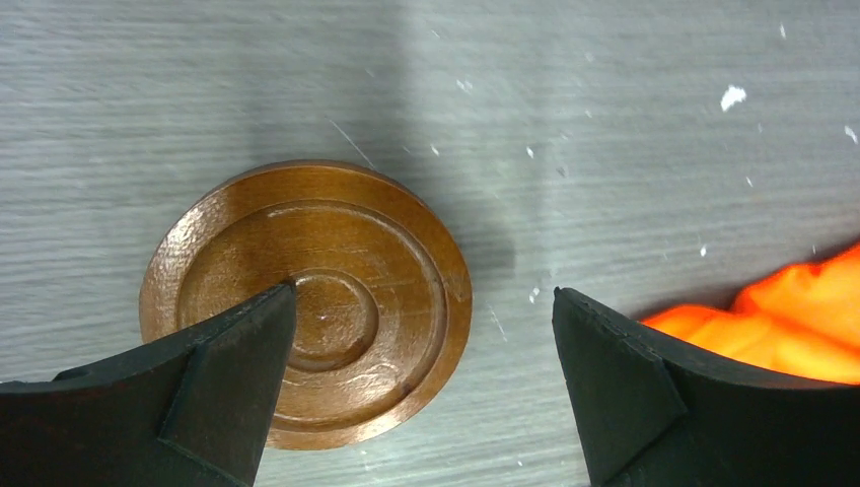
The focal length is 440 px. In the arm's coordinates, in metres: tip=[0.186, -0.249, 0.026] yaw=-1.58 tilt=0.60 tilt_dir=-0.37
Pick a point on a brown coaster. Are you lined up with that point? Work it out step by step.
Brown coaster: at (311, 222)
Going straight down, the gripper lands at: (420, 294)
Gap right in the image ≈ -0.034 m
Gap up in the image ≈ 0.028 m
Image right, in the arm's axes = (cos(yaw), sin(yaw)) = (cos(-1.58), sin(-1.58)) = (-0.009, -1.000)
Image up, in the arm's axes = (-sin(yaw), cos(yaw)) = (1.000, -0.009)
Move = gap right × image right + gap up × image up = -0.034 × (-0.009, -1.000) + 0.028 × (1.000, -0.009) = (0.028, 0.034) m
Target = tip + move = (0.186, -0.249) + (0.028, 0.034) = (0.214, -0.215) m
Distance to move = √(0.028² + 0.034²) = 0.044 m
Lined up (within 0.02 m)? 0.044 ≥ 0.02, so no
